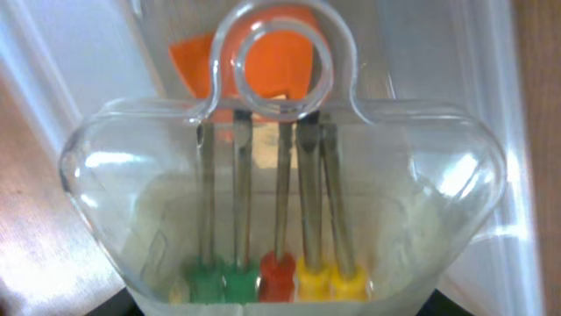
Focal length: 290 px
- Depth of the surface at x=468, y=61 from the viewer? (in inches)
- I'd say 7.9 inches.
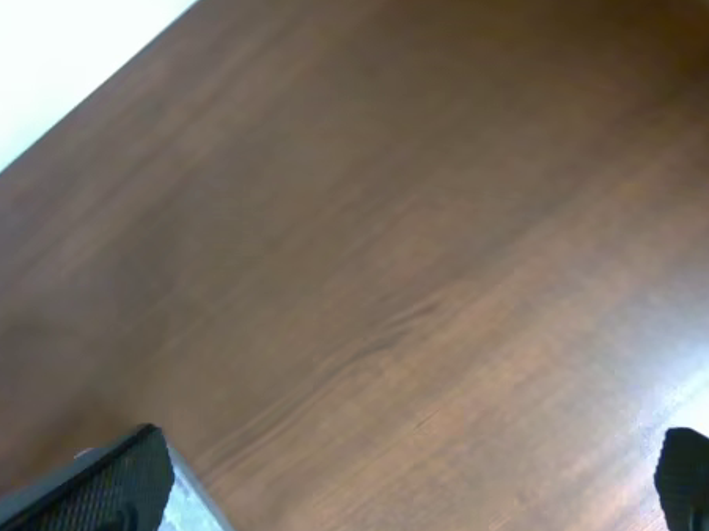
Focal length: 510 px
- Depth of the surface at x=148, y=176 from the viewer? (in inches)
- I'd say 22.1 inches.
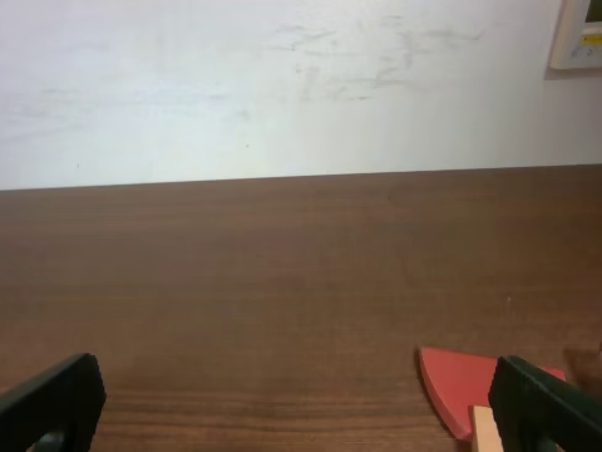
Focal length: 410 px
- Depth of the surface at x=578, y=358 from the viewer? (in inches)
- I'd say 12.1 inches.
